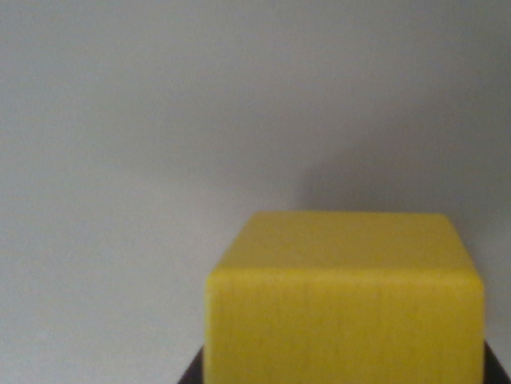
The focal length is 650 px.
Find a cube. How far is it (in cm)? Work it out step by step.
Location: (322, 298)
Endpoints: (205, 299), (483, 299)
Apparent size = 483 − 205 = 278 px
Real size ≈ 3.9 cm
Distance = focal length × real size / apparent size = 650 × 3.9 / 278 = 9.1 cm
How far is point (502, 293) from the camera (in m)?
0.150
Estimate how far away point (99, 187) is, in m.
0.150
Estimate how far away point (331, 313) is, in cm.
9.2
